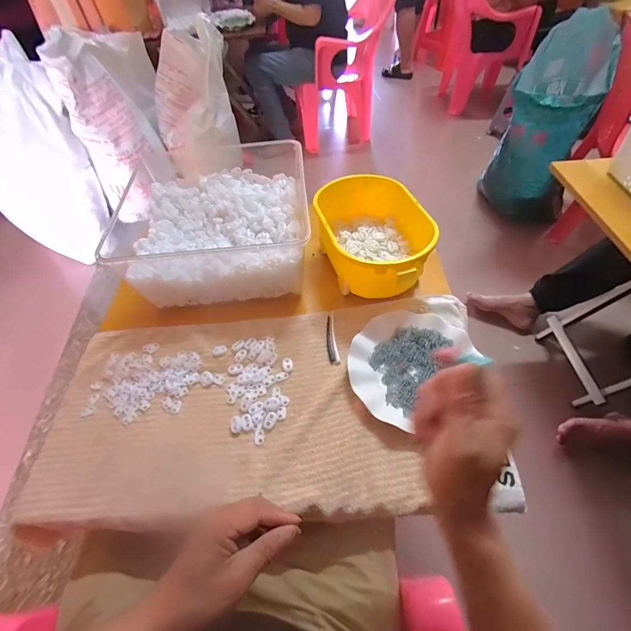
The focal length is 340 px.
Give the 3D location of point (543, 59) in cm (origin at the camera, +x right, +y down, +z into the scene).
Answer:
(75.8, -85.1, 111.8)

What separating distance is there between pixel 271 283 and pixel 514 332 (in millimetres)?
922

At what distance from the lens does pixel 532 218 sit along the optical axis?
1.445 meters

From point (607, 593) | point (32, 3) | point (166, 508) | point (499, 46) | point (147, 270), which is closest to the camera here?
point (166, 508)

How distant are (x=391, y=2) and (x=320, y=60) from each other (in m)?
0.379

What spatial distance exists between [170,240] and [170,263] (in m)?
0.085

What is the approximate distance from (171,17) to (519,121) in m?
1.827

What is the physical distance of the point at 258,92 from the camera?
6.488 ft

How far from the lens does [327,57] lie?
1630 millimetres

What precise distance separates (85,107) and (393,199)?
1251 mm

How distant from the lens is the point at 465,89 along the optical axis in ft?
6.742

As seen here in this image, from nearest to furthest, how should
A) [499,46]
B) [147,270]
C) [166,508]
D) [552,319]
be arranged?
1. [166,508]
2. [147,270]
3. [552,319]
4. [499,46]

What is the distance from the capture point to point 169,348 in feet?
1.736

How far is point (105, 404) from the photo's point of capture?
46.7 centimetres

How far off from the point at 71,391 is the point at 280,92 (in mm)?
2069

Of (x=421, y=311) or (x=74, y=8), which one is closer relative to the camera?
(x=421, y=311)

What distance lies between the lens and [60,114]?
1.329m

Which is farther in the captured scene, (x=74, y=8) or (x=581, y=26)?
(x=74, y=8)

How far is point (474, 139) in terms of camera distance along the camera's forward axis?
6.089 ft

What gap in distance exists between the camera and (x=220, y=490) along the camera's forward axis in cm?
40.0

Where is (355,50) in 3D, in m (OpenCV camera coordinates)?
(0.237, -1.553, 1.976)

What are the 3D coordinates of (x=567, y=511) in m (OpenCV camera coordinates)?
(0.632, 0.492, 0.846)

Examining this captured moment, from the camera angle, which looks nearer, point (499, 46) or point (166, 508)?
point (166, 508)
